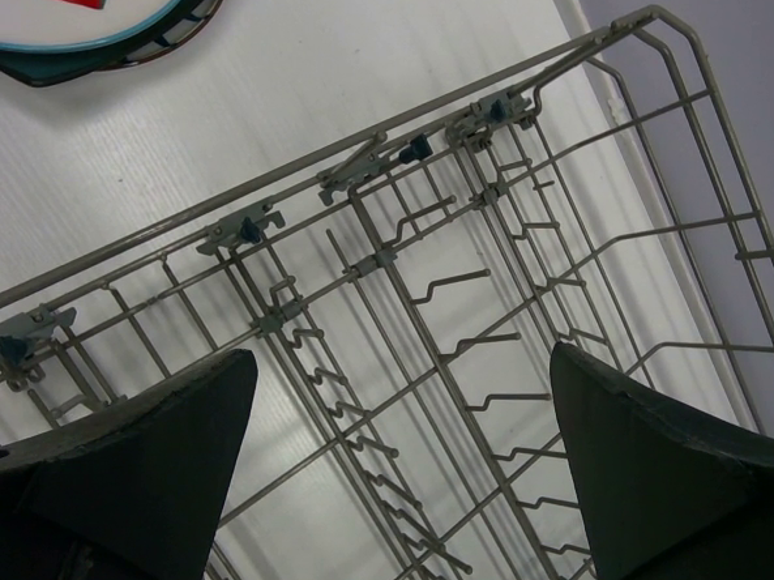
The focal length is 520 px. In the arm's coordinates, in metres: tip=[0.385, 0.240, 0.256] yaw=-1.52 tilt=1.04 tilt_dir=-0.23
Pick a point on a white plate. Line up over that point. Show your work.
White plate: at (54, 12)
Going straight down, the gripper lands at: (272, 348)
Gap right in the picture ≈ -0.128 m
Gap up in the picture ≈ 0.185 m
Picture right, in the arm's axes = (cos(yaw), sin(yaw)) = (cos(-1.52), sin(-1.52)) = (0.051, -0.999)
Picture up, in the arm's axes = (-sin(yaw), cos(yaw)) = (0.999, 0.051)
Move = gap right × picture right + gap up × picture up = -0.128 × (0.051, -0.999) + 0.185 × (0.999, 0.051) = (0.178, 0.137) m
New position = tip + move = (0.385, 0.240) + (0.178, 0.137) = (0.563, 0.377) m
Length of the move = √(0.178² + 0.137²) = 0.225 m
Lined up to begin with (within 0.02 m)? 0.225 ≥ 0.02, so no
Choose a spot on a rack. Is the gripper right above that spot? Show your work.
Rack: at (401, 273)
Going straight down, the gripper lands at: (272, 348)
Gap right in the picture ≈ 0.094 m
Gap up in the picture ≈ 0.055 m
Picture right, in the arm's axes = (cos(yaw), sin(yaw)) = (cos(-1.52), sin(-1.52)) = (0.051, -0.999)
Picture up, in the arm's axes = (-sin(yaw), cos(yaw)) = (0.999, 0.051)
Move = gap right × picture right + gap up × picture up = 0.094 × (0.051, -0.999) + 0.055 × (0.999, 0.051) = (0.060, -0.091) m
New position = tip + move = (0.385, 0.240) + (0.060, -0.091) = (0.445, 0.149) m
Length of the move = √(0.060² + (-0.091)²) = 0.109 m
Lined up (within 0.02 m)? 0.109 ≥ 0.02, so no
